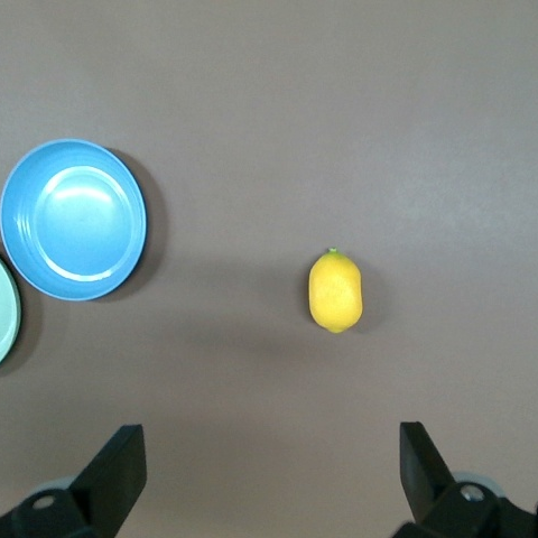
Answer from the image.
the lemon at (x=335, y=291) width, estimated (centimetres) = 5.7
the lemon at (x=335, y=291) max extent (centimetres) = 9.3
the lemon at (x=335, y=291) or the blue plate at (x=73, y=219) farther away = blue plate
